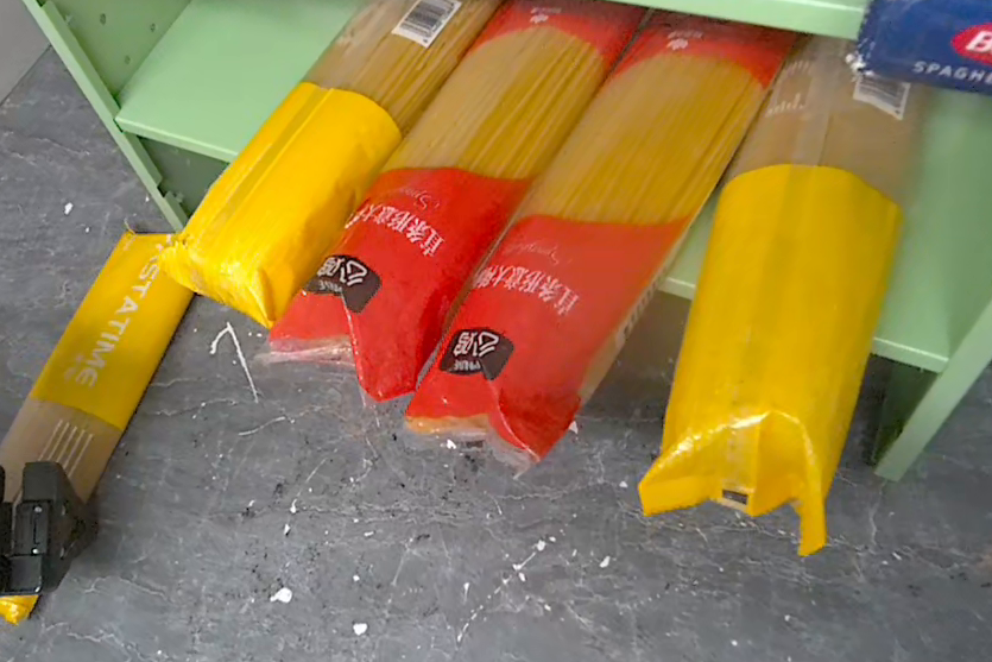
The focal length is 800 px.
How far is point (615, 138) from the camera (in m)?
0.386
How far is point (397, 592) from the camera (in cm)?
46.1
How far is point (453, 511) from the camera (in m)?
0.479
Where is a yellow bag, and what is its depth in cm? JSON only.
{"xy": [815, 191], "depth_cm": 34.7}
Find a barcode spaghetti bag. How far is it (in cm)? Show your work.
Position in the image: (561, 285)
Edge pixels: (531, 190), (663, 268)
Apparent size = √((663 - 531)² + (268 - 190)²) = 153 px
Actual size ≈ 7.1 cm
Distance from the camera = focal length × actual size / apparent size = 800 × 7.1 / 153 = 37.1 cm
